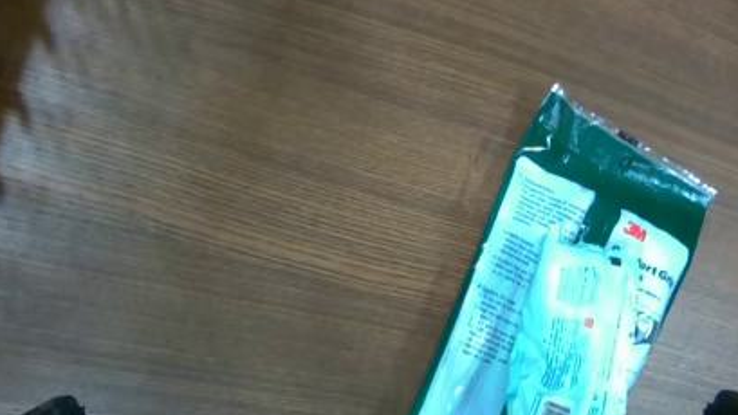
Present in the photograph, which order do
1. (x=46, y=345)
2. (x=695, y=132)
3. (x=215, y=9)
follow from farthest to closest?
(x=695, y=132)
(x=215, y=9)
(x=46, y=345)

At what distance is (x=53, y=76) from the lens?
283 millimetres

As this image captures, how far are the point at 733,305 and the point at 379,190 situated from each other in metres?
0.25

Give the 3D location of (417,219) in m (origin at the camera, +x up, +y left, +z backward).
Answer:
(-0.007, -0.027, -0.322)

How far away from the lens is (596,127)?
33.7cm

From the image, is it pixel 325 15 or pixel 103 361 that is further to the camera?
pixel 325 15

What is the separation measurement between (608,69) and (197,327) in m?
0.28

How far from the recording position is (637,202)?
1.115 feet

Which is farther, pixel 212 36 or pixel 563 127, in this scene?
pixel 563 127

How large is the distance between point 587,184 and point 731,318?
14.6cm

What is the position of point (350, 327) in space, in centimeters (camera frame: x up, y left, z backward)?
(-6.4, 0.9, -31.3)

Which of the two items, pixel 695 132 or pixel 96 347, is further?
pixel 695 132

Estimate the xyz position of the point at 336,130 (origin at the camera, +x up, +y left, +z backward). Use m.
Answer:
(0.041, 0.017, -0.313)

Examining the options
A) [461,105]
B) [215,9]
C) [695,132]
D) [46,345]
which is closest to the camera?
[46,345]

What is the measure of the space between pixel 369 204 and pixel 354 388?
3.90 inches

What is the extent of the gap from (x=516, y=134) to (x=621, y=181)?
69 mm

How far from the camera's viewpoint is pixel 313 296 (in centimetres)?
30.9

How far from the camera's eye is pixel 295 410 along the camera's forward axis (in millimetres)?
305

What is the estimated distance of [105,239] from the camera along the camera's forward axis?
0.941ft

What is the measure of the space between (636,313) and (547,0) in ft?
0.62

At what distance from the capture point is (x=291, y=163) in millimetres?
307

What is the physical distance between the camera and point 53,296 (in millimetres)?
281

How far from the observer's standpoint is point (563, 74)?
345mm
